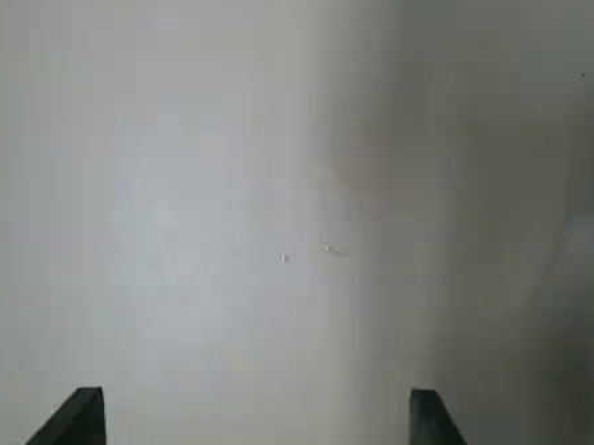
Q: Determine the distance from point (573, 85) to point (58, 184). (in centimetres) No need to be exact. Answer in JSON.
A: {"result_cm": 57}
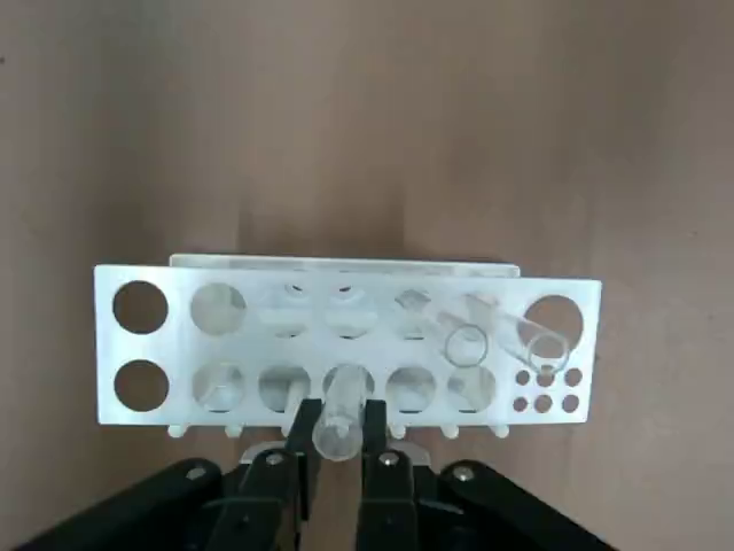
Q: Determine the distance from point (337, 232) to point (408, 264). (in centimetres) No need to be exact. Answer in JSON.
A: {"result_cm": 5}
